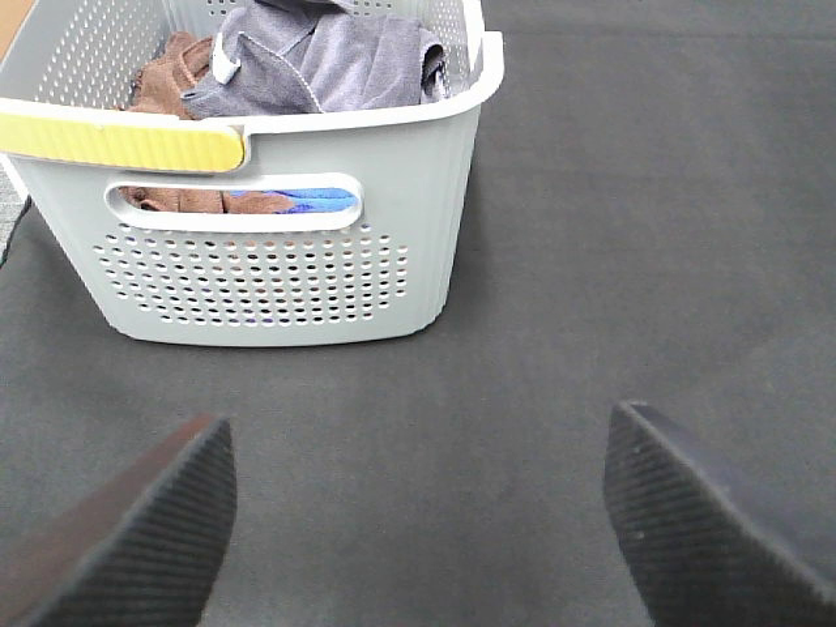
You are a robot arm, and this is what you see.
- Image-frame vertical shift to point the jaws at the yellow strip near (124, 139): Up.
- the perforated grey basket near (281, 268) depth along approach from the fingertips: 24.6 cm.
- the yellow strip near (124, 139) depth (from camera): 28.0 cm.
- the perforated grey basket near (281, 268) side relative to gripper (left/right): Left.
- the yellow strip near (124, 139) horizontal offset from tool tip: Left by 12.3 cm.
